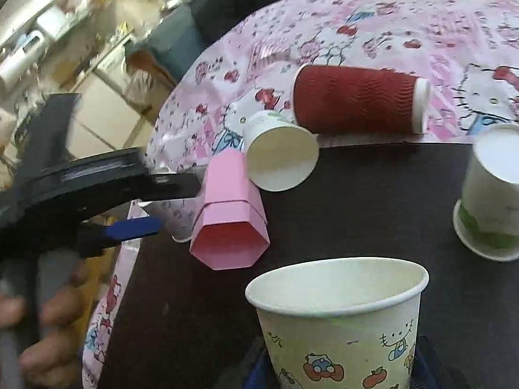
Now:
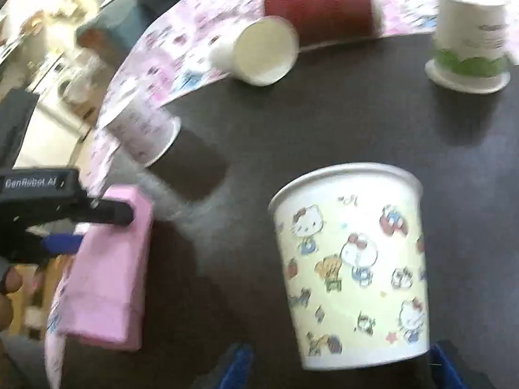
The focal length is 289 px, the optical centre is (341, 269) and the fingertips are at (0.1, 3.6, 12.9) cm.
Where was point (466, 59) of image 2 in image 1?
[486, 232]
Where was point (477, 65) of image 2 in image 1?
[497, 238]
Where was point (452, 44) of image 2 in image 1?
[476, 213]
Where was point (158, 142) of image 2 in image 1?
[189, 227]
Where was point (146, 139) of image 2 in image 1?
[178, 222]
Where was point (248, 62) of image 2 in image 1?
[266, 166]
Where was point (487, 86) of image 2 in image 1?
[507, 254]
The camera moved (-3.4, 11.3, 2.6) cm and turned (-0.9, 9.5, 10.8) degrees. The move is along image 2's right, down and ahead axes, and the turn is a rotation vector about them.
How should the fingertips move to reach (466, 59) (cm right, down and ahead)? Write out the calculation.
Same point in image 1: (486, 232)
Lens distortion: too large to triangulate
Estimated depth ≈ 15.7 cm
Right of the camera ≈ 9.3 cm
Down from the camera ≈ -15.6 cm
From the fingertips = (right, down, depth) - fingertips = (9.3, -15.6, 15.7) - (0.1, 3.6, 12.9) = (9.2, -19.2, 2.8) cm
Would the fingertips close on that exact spot? no
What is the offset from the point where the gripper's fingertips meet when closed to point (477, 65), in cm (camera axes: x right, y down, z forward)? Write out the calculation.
Same point in image 1: (497, 238)
Lens distortion: too large to triangulate
Estimated depth ≈ 15.7 cm
Right of the camera ≈ 10.2 cm
Down from the camera ≈ -15.3 cm
From the fingertips = (right, down, depth) - fingertips = (10.2, -15.3, 15.7) - (0.1, 3.6, 12.9) = (10.1, -18.9, 2.8) cm
Would the fingertips close on that exact spot? no
